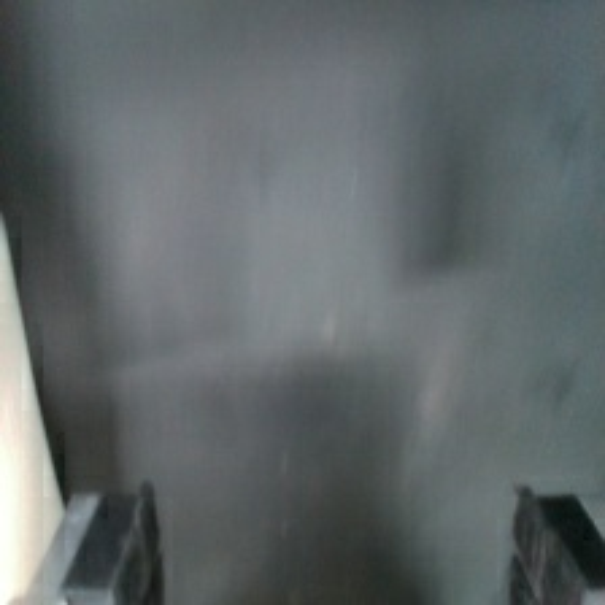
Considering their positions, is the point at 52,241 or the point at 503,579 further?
the point at 503,579

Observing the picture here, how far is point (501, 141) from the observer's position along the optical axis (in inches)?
3.68

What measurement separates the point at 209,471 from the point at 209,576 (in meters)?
0.022

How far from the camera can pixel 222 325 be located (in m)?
0.097

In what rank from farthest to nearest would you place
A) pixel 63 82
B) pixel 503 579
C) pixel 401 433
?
pixel 503 579 > pixel 401 433 > pixel 63 82

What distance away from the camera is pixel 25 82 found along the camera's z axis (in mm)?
77

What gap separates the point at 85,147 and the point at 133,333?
0.080ft

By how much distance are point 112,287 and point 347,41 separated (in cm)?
5.6

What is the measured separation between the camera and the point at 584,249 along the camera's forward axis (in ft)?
0.344

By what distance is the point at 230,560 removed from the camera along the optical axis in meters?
0.118

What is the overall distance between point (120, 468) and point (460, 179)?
89mm

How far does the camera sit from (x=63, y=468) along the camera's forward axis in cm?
10.2

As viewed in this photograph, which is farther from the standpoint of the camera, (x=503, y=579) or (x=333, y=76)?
(x=503, y=579)

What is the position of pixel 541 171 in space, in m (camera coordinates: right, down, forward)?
(0.053, -0.016, 0.097)

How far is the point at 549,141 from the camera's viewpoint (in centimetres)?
9.5

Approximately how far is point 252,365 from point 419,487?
0.053m

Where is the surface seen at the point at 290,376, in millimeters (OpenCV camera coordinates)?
(-4, 11, 103)

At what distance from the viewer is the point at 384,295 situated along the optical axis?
0.100 m

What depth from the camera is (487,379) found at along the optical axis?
11.2cm

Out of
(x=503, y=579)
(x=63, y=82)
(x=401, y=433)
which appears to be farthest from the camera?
(x=503, y=579)

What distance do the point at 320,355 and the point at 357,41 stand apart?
0.136 ft

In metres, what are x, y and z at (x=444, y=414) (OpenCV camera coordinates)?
(0.037, 0.017, 0.114)
